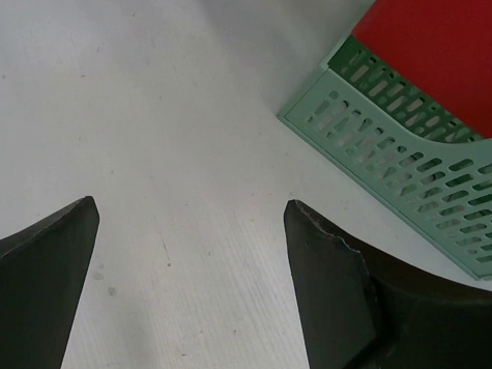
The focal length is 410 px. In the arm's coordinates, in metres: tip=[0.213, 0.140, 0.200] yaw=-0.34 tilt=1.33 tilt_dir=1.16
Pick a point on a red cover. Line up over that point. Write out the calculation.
Red cover: at (454, 21)
Going straight down, the gripper lands at: (131, 283)
Gap right in the picture ≈ 0.211 m
Gap up in the picture ≈ 0.182 m
Picture right, in the arm's axes = (cos(yaw), sin(yaw)) = (cos(-0.34), sin(-0.34)) = (0.943, -0.333)
Picture up, in the arm's axes = (-sin(yaw), cos(yaw)) = (0.333, 0.943)
Move = gap right · picture right + gap up · picture up = 0.211 · (0.943, -0.333) + 0.182 · (0.333, 0.943) = (0.260, 0.101) m
New position = tip + move = (0.213, 0.140) + (0.260, 0.101) = (0.473, 0.241) m
Distance to move = √(0.260² + 0.101²) = 0.279 m
Lined up before moving (within 0.02 m)? 0.279 ≥ 0.02, so no
